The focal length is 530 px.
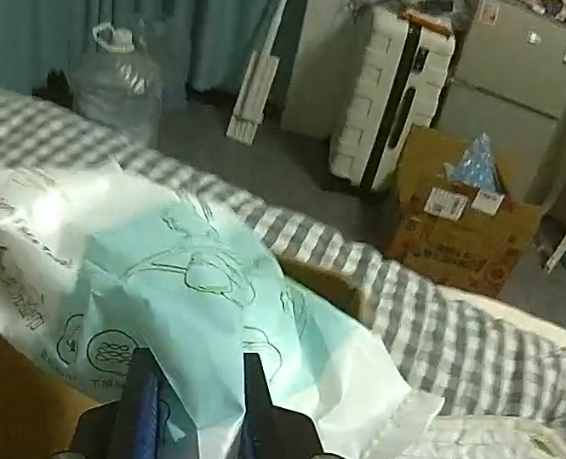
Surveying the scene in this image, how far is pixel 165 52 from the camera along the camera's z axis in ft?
6.14

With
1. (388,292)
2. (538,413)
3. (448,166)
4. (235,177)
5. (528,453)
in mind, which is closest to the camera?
(528,453)

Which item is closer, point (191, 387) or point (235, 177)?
point (191, 387)

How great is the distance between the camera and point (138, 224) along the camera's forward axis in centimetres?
14.4

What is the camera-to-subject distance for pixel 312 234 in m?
0.41

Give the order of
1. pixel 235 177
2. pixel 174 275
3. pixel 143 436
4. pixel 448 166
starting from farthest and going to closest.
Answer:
1. pixel 235 177
2. pixel 448 166
3. pixel 174 275
4. pixel 143 436

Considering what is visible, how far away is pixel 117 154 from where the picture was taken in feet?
1.42

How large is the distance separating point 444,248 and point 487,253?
0.13m

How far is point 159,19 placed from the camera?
2.02 m

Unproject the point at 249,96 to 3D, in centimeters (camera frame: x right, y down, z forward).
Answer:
(-11.8, -50.4, 194.7)

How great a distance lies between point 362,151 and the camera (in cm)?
170.8

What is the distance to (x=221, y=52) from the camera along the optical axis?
6.817ft

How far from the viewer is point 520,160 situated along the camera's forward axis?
1.63m

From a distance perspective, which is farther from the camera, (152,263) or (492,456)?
(492,456)

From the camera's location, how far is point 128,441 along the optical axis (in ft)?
0.25

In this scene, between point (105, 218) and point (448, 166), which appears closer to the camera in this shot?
point (105, 218)

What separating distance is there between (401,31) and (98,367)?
1.51m

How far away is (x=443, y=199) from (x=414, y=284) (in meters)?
1.03

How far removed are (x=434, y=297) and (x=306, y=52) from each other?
1.72 metres

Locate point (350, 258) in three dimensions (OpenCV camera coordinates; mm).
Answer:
(53, 23, 407)

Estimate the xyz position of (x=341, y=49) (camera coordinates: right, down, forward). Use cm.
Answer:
(24.0, -68.3, 192.4)

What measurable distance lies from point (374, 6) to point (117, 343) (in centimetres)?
169.4

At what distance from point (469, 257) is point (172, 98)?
1.26 meters
